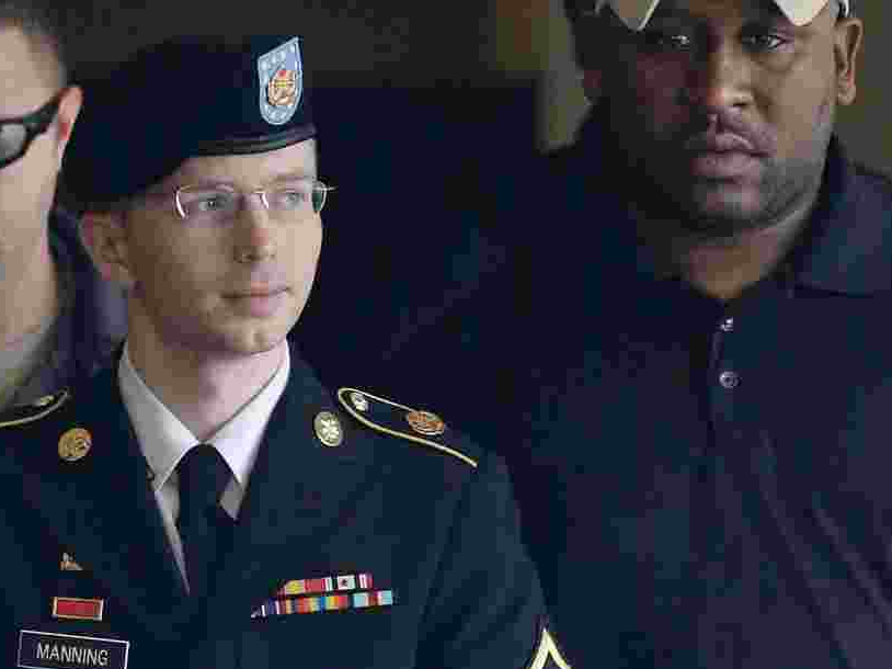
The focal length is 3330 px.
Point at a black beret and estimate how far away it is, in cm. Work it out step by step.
Pixel: (186, 112)
Edges: (65, 157), (304, 67)
Size in the image = sqrt((304 - 65)^2 + (157 - 67)^2) = 255 px
Physical size: about 17.7 cm
Distance = focal length * physical size / size in the image = 3330 * 17.7 / 255 = 231.1 cm
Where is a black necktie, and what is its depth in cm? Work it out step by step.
Pixel: (201, 512)
Edges: (196, 597), (203, 444)
Size in the image = sqrt((203 - 196)^2 + (597 - 444)^2) = 153 px
Physical size: about 10.5 cm
Distance = focal length * physical size / size in the image = 3330 * 10.5 / 153 = 228.5 cm
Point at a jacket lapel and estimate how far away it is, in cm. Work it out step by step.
Pixel: (119, 514)
Edges: (81, 384), (157, 636)
Size in the image = sqrt((157 - 81)^2 + (636 - 384)^2) = 263 px
Physical size: about 18.3 cm
Distance = focal length * physical size / size in the image = 3330 * 18.3 / 263 = 231.7 cm
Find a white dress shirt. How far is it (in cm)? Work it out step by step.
Pixel: (180, 440)
Edges: (148, 461), (287, 382)
Size in the image = sqrt((287 - 148)^2 + (461 - 382)^2) = 160 px
Physical size: about 11.1 cm
Distance = focal length * physical size / size in the image = 3330 * 11.1 / 160 = 231.0 cm
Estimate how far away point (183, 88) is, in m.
2.31
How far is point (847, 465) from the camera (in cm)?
254.0
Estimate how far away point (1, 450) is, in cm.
236.1
